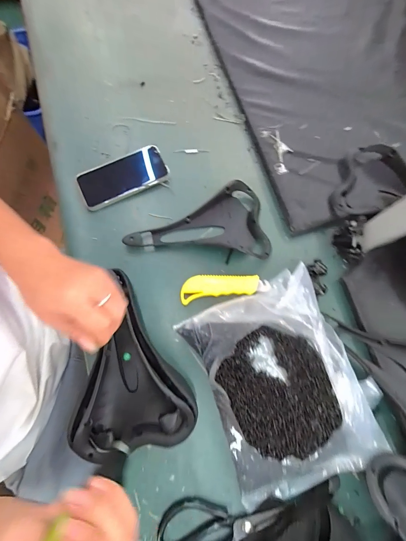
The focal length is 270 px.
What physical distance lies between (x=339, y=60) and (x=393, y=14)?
0.209m

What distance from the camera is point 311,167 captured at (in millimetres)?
503

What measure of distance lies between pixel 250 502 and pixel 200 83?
76.0 centimetres

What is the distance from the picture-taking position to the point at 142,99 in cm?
55.8

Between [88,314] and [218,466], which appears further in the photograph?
[218,466]

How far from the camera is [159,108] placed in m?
0.547

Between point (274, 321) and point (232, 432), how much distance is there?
170 mm

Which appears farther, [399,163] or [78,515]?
[399,163]

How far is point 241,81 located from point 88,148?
350 mm

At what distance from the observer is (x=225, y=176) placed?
1.689 ft

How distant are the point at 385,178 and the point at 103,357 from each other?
0.565m

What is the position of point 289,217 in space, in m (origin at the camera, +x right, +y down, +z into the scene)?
(0.154, -0.095, 0.479)

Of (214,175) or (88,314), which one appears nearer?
(88,314)

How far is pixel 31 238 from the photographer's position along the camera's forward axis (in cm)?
33.2

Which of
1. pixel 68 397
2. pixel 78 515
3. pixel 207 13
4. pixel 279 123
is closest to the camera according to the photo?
pixel 78 515

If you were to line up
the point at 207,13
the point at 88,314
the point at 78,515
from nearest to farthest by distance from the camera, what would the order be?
the point at 78,515 → the point at 88,314 → the point at 207,13

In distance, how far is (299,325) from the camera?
40.3 cm

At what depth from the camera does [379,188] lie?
1.632ft

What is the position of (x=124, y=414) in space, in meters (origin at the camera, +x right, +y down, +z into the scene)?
(-0.108, 0.197, 0.366)

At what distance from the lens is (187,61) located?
1.946ft

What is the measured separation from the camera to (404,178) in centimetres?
47.5

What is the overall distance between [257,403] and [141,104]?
599 mm

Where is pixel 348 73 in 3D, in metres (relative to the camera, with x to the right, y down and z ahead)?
(0.313, -0.425, 0.579)
